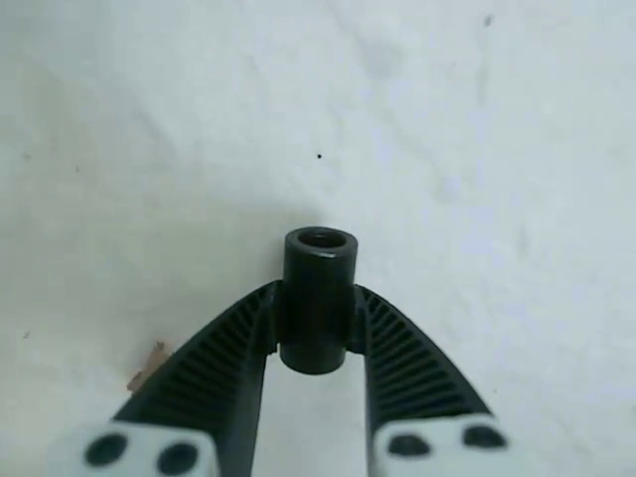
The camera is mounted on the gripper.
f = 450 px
<question>Longest visible extent of the black sleeve seen at (318, 288), in millimeters? Return JSON.</question>
<answer>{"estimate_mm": 40}</answer>
<question>What width must the gripper clear to close on the black sleeve seen at (318, 288), in millimeters? Return JSON.</question>
<answer>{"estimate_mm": 20}</answer>
<question>What's the distance to the black sleeve seen at (318, 288) from the camera position, in millimeters? Return JSON.</question>
<answer>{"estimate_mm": 112}</answer>
